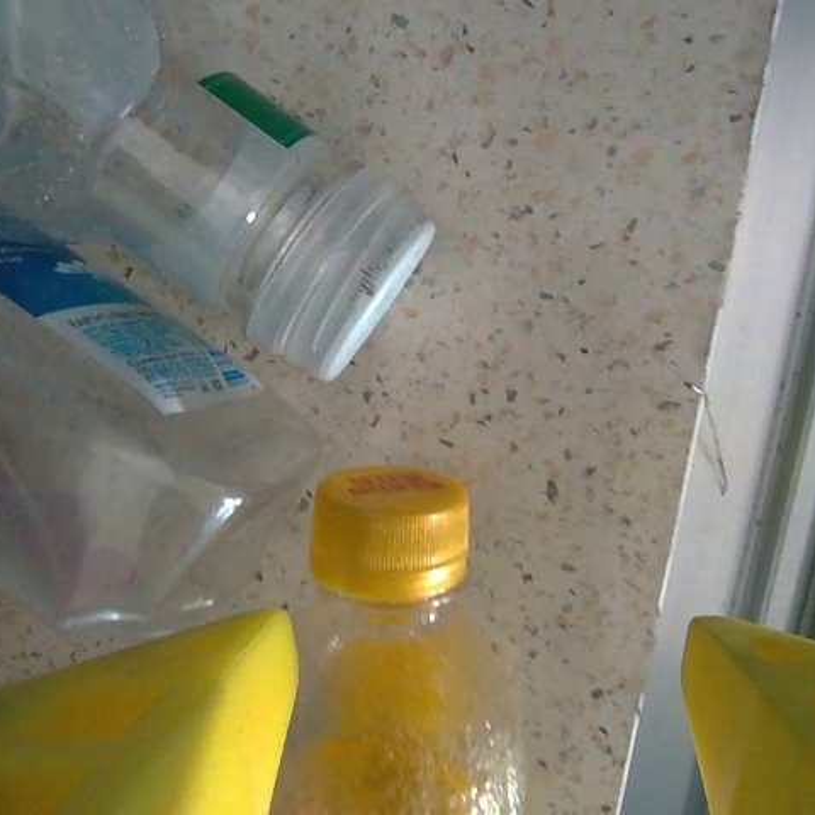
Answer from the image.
**Question:** If a plate must go to the right of both the blue-labelled bottle at pixel (x=87, y=391) and the yellow cap at pixel (x=389, y=537) in the image, which one must it go beside, the yellow cap at pixel (x=389, y=537) or the blue-labelled bottle at pixel (x=87, y=391)?
1) the blue-labelled bottle 2) the yellow cap
**Answer:** 2)

**Question:** If the gripper ignored the item closer to the image's top edge, which of the yellow cap at pixel (x=389, y=537) or the blue-labelled bottle at pixel (x=87, y=391) would it pick?
1) the blue-labelled bottle 2) the yellow cap
**Answer:** 2)

**Question:** If someone crossed the blue-labelled bottle at pixel (x=87, y=391) over to the gripper's opposite side, would it move right or left as seen by the camera?
1) left 2) right
**Answer:** 2)

**Question:** If this photo were flipped upside down, would the yellow cap at pixel (x=389, y=537) appear below the blue-labelled bottle at pixel (x=87, y=391)?
1) no 2) yes
**Answer:** 1)

